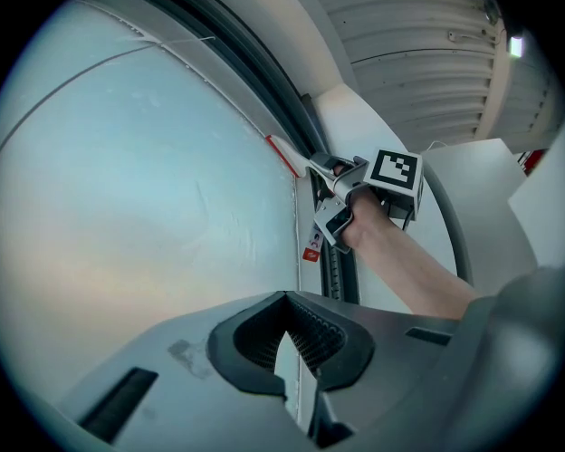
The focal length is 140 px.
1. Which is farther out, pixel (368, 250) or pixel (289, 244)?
pixel (289, 244)
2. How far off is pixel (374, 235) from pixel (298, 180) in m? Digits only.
0.283
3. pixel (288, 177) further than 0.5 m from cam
no
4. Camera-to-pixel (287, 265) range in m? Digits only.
0.265
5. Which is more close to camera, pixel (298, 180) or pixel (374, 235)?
pixel (374, 235)
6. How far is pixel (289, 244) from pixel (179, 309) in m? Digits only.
0.223
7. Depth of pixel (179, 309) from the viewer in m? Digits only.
0.097
